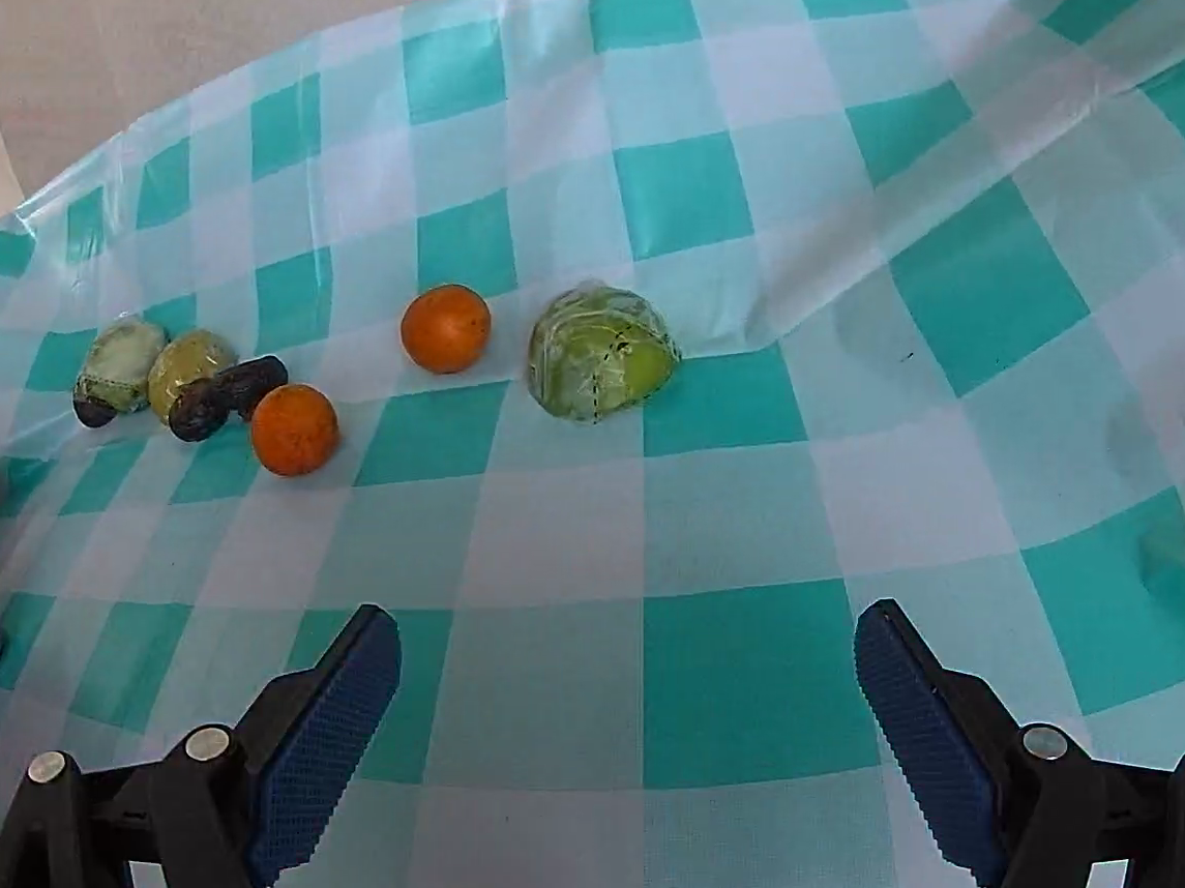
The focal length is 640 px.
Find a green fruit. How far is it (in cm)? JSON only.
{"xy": [601, 365], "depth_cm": 22.7}
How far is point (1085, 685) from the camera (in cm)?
12.8
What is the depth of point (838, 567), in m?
0.172
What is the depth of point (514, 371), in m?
0.269
